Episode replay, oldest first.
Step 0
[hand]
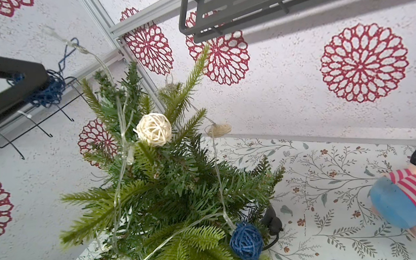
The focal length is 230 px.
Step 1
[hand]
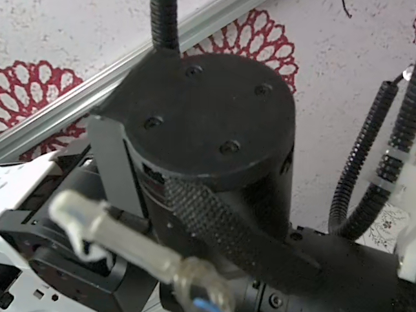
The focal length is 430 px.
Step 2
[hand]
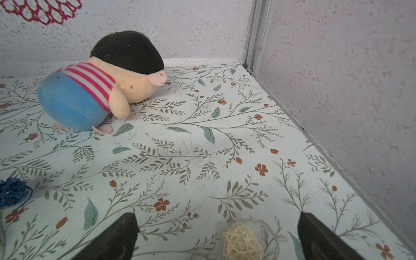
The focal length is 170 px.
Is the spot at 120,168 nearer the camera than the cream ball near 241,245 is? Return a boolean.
false
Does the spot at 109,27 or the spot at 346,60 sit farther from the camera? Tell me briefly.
The spot at 109,27.
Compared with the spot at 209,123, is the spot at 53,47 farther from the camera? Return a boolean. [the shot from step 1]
true
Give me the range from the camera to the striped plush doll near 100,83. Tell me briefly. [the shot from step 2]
Estimated at 23.7 cm.
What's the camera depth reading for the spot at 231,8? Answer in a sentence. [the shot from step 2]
It's 42.1 cm away.
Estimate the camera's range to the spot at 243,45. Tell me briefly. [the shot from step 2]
Estimated at 48.6 cm.
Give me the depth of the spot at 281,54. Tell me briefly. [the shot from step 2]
Somewhere near 39.0 cm.
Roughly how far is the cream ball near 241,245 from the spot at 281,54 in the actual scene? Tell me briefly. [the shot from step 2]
About 38.8 cm.
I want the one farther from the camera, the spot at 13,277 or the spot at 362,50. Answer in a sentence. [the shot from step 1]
The spot at 362,50 is the more distant one.
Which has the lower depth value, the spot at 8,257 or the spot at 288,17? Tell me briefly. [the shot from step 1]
The spot at 8,257, by the look of it.
